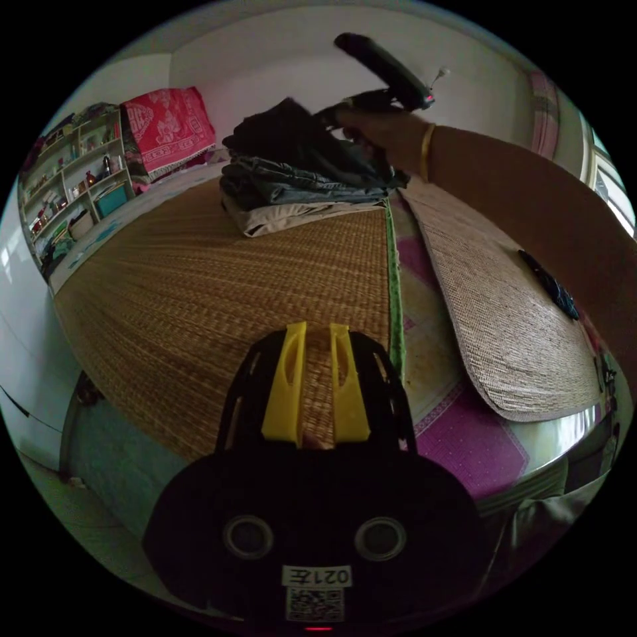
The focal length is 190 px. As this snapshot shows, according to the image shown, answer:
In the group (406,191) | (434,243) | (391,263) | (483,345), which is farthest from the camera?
(406,191)

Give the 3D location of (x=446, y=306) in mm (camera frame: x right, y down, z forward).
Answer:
(238, -38, 319)

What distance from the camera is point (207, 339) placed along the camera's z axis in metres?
0.237

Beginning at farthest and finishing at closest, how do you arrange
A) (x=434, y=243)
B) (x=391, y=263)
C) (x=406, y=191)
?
(x=406, y=191) > (x=434, y=243) > (x=391, y=263)

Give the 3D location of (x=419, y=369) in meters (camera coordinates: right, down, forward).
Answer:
(0.149, 0.068, 0.265)

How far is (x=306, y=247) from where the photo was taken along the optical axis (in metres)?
0.379

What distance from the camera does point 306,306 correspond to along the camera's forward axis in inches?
11.10

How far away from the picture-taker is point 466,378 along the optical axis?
257 mm

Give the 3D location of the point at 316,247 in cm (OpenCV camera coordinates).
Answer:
(-1.3, -16.6, 38.1)

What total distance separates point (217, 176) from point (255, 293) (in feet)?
4.457

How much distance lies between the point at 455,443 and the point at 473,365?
12.2 centimetres

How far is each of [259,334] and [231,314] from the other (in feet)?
0.198

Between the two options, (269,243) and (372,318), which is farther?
(269,243)

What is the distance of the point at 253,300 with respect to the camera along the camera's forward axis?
283mm

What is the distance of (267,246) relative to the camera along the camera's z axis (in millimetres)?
375

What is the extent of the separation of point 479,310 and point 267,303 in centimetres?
42.0

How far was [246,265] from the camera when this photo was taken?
0.335 metres

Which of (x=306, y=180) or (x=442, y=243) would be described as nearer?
(x=306, y=180)

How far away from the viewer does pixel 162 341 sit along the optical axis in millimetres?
227

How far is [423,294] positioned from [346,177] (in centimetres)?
36.7

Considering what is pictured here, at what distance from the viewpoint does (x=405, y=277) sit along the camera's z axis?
0.387m

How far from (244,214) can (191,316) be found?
0.281 meters

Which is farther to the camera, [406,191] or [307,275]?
[406,191]
